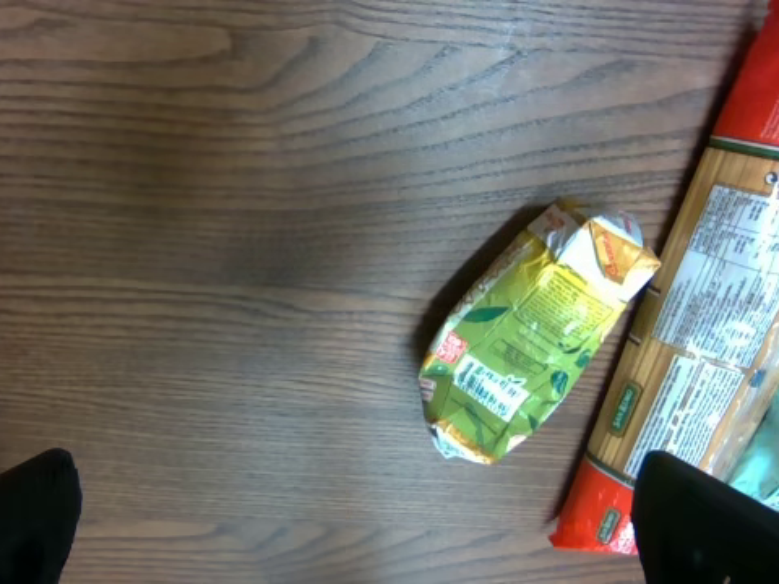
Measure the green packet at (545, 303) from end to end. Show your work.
Actual size ≈ 13.7 cm
Endpoints: (439, 450), (611, 212)
Size in pixels = √((611 - 439)² + (450 - 212)²) = 294 px
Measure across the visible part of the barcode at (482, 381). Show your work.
Actual size ≈ 3.7 cm
Endpoints: (457, 366), (520, 404)
Size in pixels = √((520 - 457)² + (404 - 366)²) = 74 px
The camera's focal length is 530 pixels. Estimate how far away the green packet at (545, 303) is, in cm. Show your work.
Depth = focal length × actual size / size in pixels = 530 × 13.7 / 294 = 24.7 cm
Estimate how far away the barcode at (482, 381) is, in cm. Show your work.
Depth = focal length × actual size / size in pixels = 530 × 3.7 / 74 = 26.5 cm
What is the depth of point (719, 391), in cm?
26.2
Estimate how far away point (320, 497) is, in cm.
33.3
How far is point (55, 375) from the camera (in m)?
0.300
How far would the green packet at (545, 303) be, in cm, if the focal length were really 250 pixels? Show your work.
Depth = focal length × actual size / size in pixels = 250 × 13.7 / 294 = 11.6 cm
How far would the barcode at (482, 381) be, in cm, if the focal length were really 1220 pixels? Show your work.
Depth = focal length × actual size / size in pixels = 1220 × 3.7 / 74 = 61.0 cm
